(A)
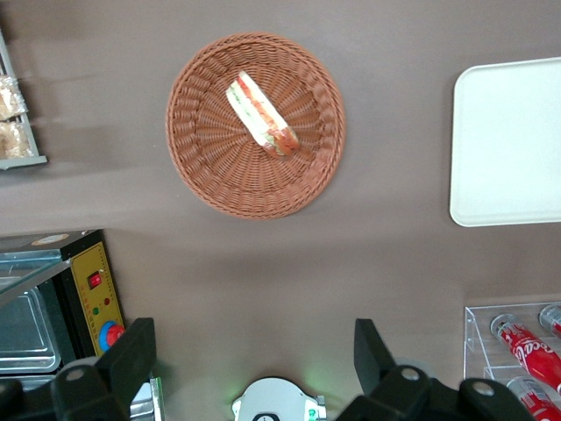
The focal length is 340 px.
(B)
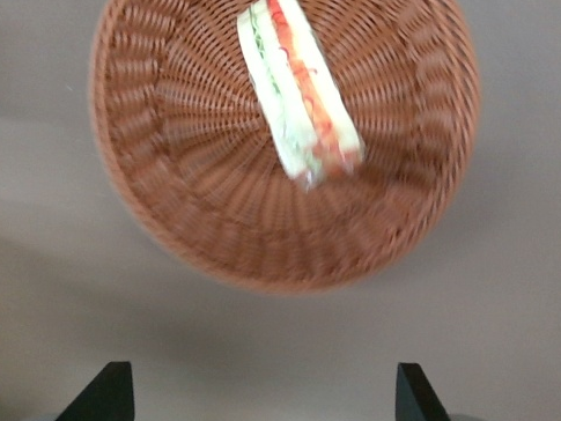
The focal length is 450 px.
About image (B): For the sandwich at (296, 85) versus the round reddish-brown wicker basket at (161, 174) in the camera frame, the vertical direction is up.
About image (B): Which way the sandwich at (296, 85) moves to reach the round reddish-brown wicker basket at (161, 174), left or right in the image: left.
